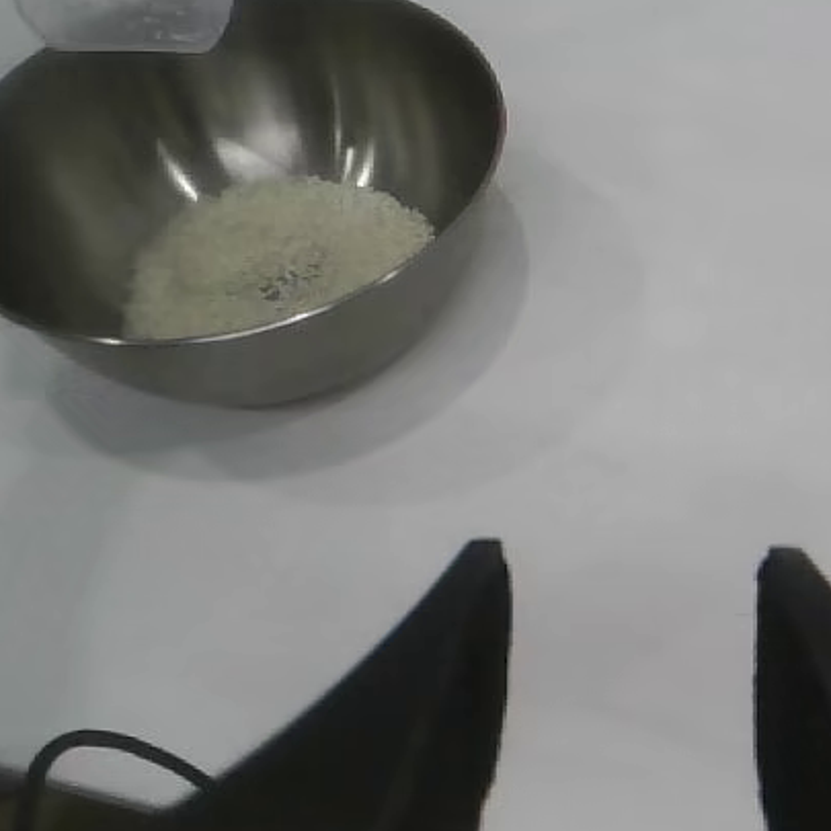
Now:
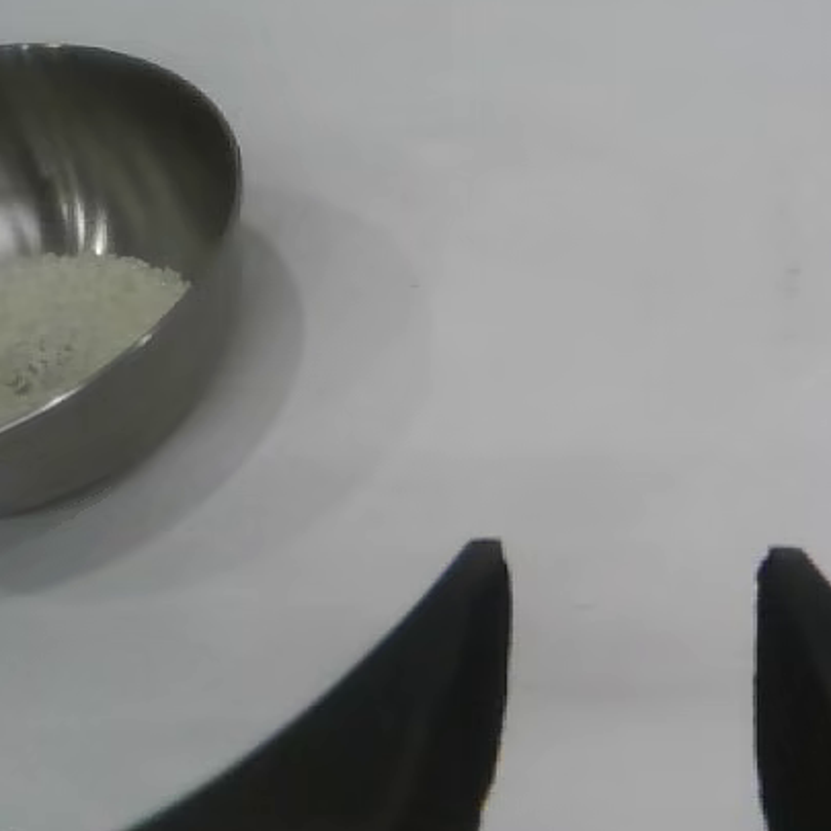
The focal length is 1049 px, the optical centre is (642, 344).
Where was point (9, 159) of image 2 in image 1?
[299, 82]
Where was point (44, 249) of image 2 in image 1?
[312, 170]
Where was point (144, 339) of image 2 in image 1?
[388, 276]
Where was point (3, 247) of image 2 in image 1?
[278, 162]
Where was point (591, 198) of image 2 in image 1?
[828, 213]
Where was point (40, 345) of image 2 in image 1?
[293, 258]
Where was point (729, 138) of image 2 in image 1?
out of view
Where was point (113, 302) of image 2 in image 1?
[363, 231]
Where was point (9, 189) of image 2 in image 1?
[293, 108]
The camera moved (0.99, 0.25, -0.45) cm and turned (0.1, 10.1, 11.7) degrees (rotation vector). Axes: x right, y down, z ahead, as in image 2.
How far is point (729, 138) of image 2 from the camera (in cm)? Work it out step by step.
In image 1: out of view, so can't triangulate
Estimated depth ≈ 51.2 cm
